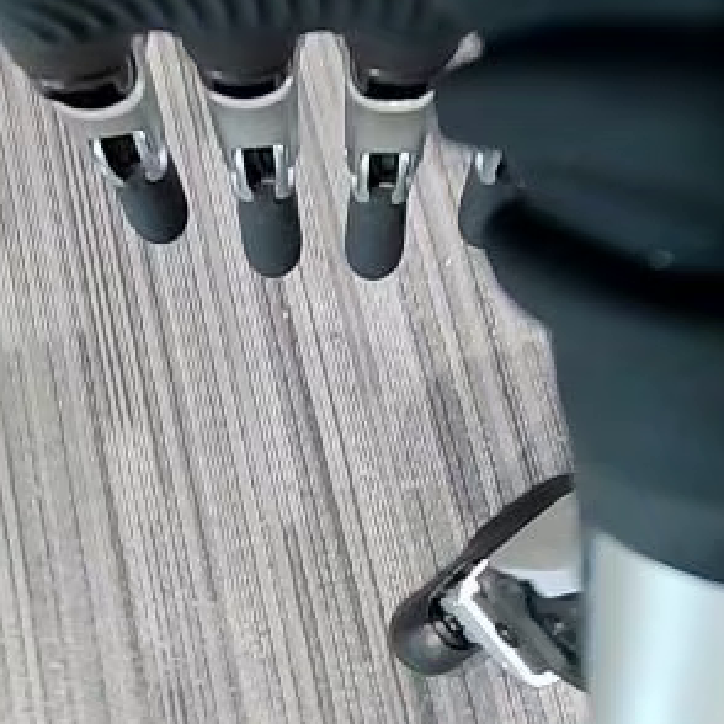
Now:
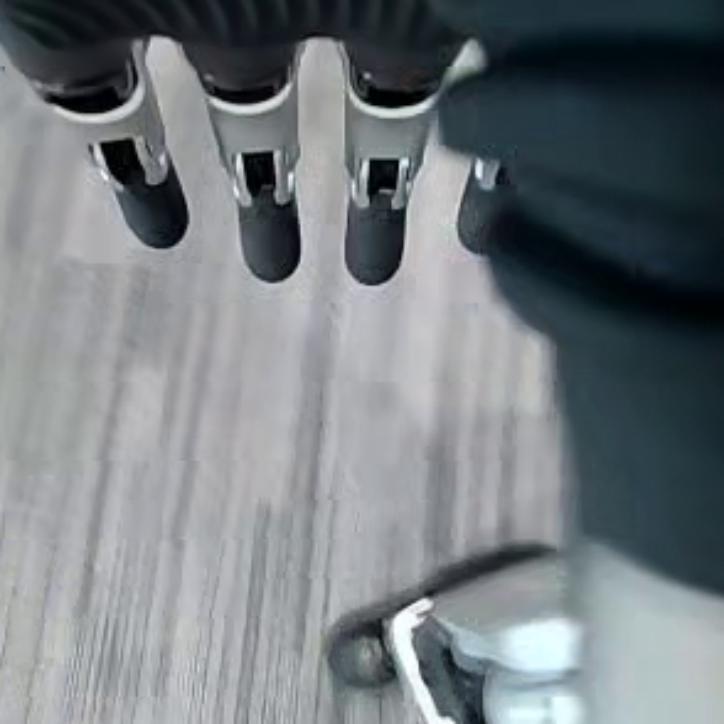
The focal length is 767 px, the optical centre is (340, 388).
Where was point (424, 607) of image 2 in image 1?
[482, 568]
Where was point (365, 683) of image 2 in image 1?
[443, 667]
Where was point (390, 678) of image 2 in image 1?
[465, 654]
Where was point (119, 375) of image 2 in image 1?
[99, 446]
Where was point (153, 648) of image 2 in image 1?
[224, 702]
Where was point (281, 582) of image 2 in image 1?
[328, 595]
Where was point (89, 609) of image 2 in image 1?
[149, 685]
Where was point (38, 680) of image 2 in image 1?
out of view
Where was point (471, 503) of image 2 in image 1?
[487, 456]
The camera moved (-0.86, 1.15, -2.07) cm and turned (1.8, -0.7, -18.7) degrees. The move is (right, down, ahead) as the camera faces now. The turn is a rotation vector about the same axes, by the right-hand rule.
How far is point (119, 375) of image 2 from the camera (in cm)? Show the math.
Match in image 1: (99, 446)
Lens distortion: small
Corrected for the turn = (99, 446) rotated by (-1.8, 0.7, 18.7) degrees = (99, 391)
Parallax in x = 99 - 119 = -20 px
Pixels from centre = 99 - 340 = -241 px
Depth = (focal length · move right - pixels from centre · move ahead) / parallax = (767 · (-0.86) - (-241) · (-2.07)) / (-20) = (-659.62 - 498.87) / (-20) = -1158.49 / (-20) = 57.9 cm
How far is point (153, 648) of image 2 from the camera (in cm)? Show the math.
Match in image 1: (224, 702)
Lens distortion: small
Corrected for the turn = (224, 702) rotated by (-1.8, 0.7, 18.7) degrees = (133, 676)
Parallax in y = 676 - 648 = 28 px
Pixels from centre = 676 - 388 = 288 px
Depth = (focal length · move down - pixels from centre · move ahead) / parallax = (767 · 1.15 - 288 · (-2.07)) / 28 = (882.05 - (-596.16)) / 28 = 1478.21 / 28 = 52.8 cm
